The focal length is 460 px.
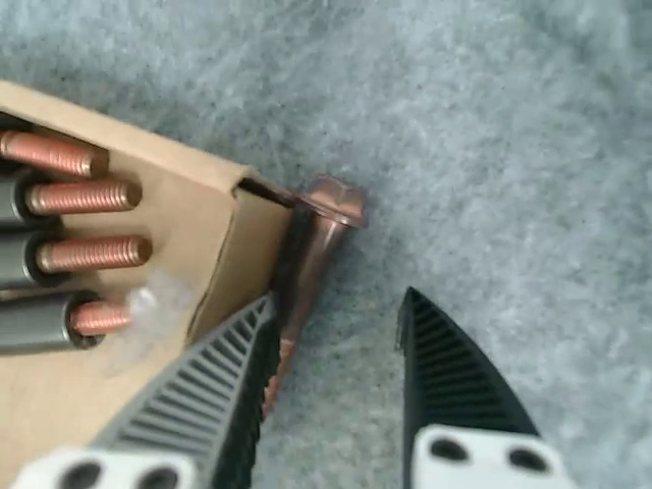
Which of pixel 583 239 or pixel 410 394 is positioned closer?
pixel 410 394

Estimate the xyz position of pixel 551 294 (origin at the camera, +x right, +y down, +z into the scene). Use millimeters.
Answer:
(69, 14, 141)

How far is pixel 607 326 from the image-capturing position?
137 mm

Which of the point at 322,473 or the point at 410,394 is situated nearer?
the point at 410,394

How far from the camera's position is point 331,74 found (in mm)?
156

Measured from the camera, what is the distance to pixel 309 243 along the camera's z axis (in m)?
0.139

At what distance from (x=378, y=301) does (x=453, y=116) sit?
6.4 cm

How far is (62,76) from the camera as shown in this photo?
0.581 feet

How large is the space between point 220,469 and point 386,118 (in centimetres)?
11.6

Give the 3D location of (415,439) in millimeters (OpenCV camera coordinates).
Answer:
(15, 32, 78)

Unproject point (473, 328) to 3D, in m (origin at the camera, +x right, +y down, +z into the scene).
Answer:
(0.047, 0.025, 0.147)

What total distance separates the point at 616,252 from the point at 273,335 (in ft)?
0.340

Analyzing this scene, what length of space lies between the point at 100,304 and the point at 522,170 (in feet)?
0.464

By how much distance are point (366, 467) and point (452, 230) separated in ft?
0.279

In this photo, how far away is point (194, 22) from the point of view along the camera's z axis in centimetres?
16.7

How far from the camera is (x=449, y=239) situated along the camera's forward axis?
0.148 m

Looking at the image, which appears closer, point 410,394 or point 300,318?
point 410,394

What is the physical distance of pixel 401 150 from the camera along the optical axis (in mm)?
151

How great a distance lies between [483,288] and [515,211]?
0.026 metres

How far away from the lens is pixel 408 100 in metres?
0.150

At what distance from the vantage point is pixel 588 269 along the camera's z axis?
13.9 cm
